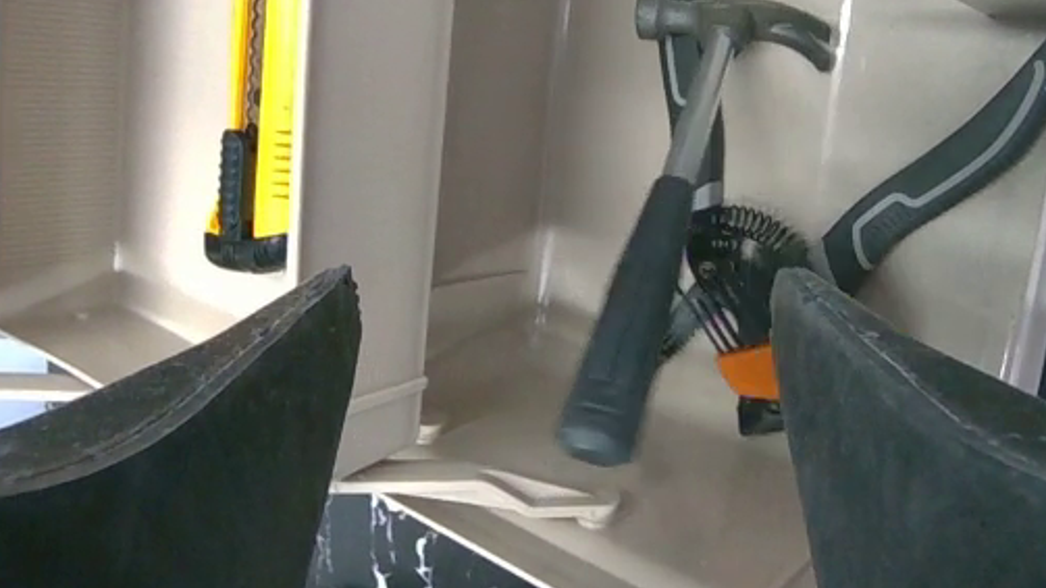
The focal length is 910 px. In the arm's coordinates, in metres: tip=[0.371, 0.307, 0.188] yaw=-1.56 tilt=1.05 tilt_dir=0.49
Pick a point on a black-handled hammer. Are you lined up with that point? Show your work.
Black-handled hammer: pixel (668, 225)
Where the gripper would land if lowered straight down: (887, 234)
Error right in the image: about -0.061 m
Error up in the image: about 0.003 m
Image right, in the arm's axes = (cos(yaw), sin(yaw)) = (cos(-1.56), sin(-1.56)) = (0.011, -1.000)
Image up, in the arm's axes = (-sin(yaw), cos(yaw)) = (1.000, 0.011)
Move = error right * image right + error up * image up = -0.061 * (0.011, -1.000) + 0.003 * (1.000, 0.011) = (0.002, 0.061) m
Goal = tip + move = (0.371, 0.307) + (0.002, 0.061) = (0.373, 0.368) m
Length of the move = sqrt(0.002^2 + 0.061^2) = 0.061 m
Lined up (within 0.02 m)? 0.061 >= 0.02, so no
